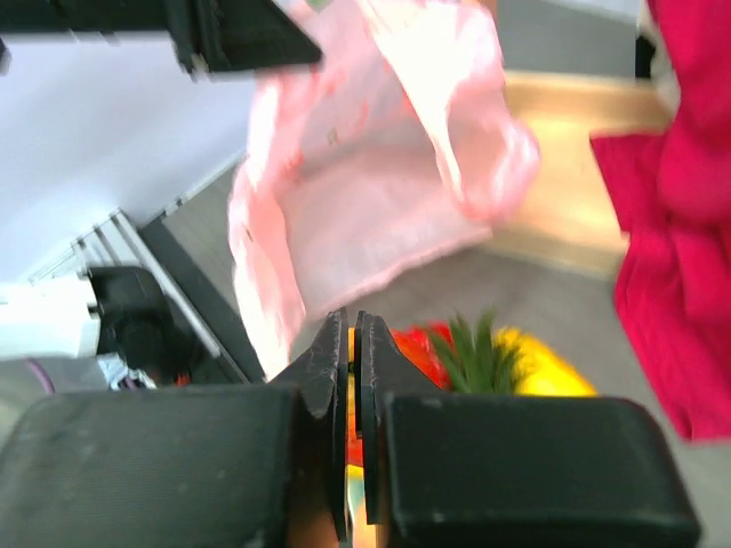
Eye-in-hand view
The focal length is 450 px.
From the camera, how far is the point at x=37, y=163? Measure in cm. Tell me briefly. The point at x=37, y=163 has a depth from the camera of 59.2 centimetres.
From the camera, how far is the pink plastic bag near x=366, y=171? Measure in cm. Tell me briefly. The pink plastic bag near x=366, y=171 has a depth from the camera of 41.2 centimetres.
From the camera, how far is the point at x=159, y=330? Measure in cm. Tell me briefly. The point at x=159, y=330 has a depth from the camera of 42.9 centimetres.
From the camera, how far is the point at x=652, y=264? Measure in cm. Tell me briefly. The point at x=652, y=264 has a depth from the camera of 40.1 centimetres.
